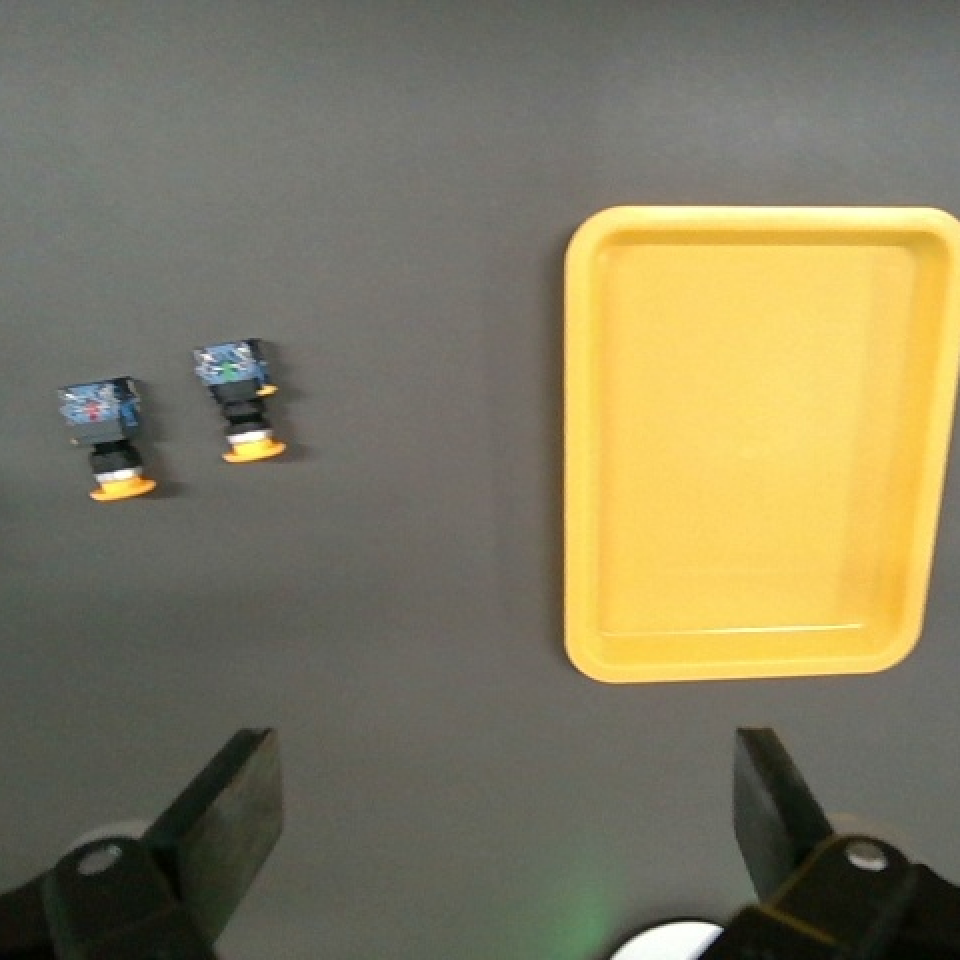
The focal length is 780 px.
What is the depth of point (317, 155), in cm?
48.7
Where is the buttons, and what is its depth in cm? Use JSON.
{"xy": [109, 431], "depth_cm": 50.3}
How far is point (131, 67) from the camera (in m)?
0.47
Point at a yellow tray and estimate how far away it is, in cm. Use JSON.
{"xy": [759, 443], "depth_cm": 55.1}
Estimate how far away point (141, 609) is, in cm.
57.1
